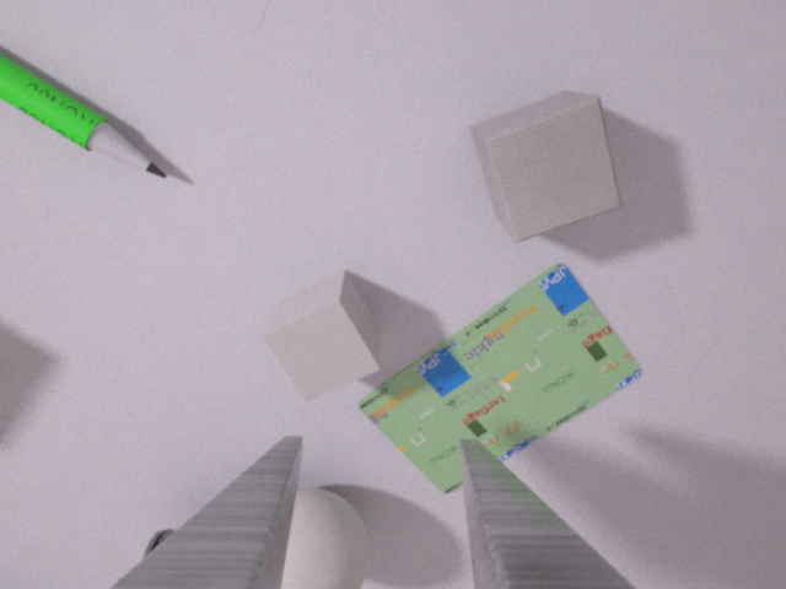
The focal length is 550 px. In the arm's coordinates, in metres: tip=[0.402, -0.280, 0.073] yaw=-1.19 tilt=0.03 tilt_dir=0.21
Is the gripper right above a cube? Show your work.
Cube: pixel (548, 163)
Spot straight below the gripper: (382, 341)
Offset right in the picture ~ 0.040 m
Offset up in the picture ~ 0.065 m
Picture right, in the arm's axes = (cos(yaw), sin(yaw)) = (cos(-1.19), sin(-1.19)) = (0.372, -0.928)
Picture up, in the arm's axes = (-sin(yaw), cos(yaw)) = (0.928, 0.372)
Move = offset right * picture right + offset up * picture up = 0.040 * (0.372, -0.928) + 0.065 * (0.928, 0.372) = (0.075, -0.013) m
Goal = tip + move = (0.402, -0.280) + (0.075, -0.013) = (0.477, -0.293) m
Length of the move = sqrt(0.075**2 + (-0.013)**2) = 0.076 m
Lined up (within 0.02 m)? 0.076 >= 0.02, so no
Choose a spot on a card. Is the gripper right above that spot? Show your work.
Card: pixel (502, 378)
Spot straight below the gripper: (382, 341)
Offset right in the picture ~ 0.042 m
Offset up in the picture ~ -0.014 m
Picture right, in the arm's axes = (cos(yaw), sin(yaw)) = (cos(-1.19), sin(-1.19)) = (0.372, -0.928)
Picture up, in the arm's axes = (-sin(yaw), cos(yaw)) = (0.928, 0.372)
Move = offset right * picture right + offset up * picture up = 0.042 * (0.372, -0.928) + (-0.014) * (0.928, 0.372) = (0.003, -0.044) m
Goal = tip + move = (0.402, -0.280) + (0.003, -0.044) = (0.405, -0.324) m
Length of the move = sqrt(0.003**2 + (-0.044)**2) = 0.044 m
Lined up (within 0.02 m)? 0.044 >= 0.02, so no
